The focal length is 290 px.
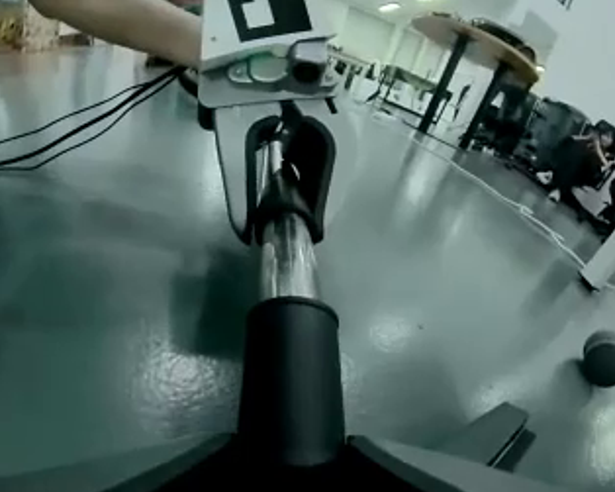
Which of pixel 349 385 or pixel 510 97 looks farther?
pixel 510 97

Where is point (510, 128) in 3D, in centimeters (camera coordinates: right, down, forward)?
(200.4, -123.0, 263.3)

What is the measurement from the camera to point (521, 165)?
3295 mm

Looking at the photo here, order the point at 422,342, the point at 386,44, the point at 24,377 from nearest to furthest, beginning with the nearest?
1. the point at 24,377
2. the point at 422,342
3. the point at 386,44

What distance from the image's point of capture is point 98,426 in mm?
114

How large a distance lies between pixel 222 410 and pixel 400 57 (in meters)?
10.283

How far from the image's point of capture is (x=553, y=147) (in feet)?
9.373

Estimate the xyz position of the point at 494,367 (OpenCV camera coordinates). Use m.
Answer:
(0.178, 0.108, 0.238)

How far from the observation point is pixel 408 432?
0.161 meters

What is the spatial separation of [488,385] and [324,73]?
282 millimetres

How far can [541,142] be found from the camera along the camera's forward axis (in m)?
3.020

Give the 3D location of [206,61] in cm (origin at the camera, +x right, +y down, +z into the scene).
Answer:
(-6.6, -12.6, 18.3)

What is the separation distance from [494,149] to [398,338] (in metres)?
3.550

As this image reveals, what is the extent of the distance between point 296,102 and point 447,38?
2341 mm

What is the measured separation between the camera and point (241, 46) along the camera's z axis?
180 millimetres

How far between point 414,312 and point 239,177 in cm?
19.5

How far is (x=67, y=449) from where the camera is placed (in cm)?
9.8

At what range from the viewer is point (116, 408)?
4.89 inches

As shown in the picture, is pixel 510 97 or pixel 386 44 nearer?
pixel 510 97

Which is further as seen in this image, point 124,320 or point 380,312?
point 380,312

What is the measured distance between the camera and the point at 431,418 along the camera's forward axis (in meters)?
0.174

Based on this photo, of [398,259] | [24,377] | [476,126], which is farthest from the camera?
[476,126]
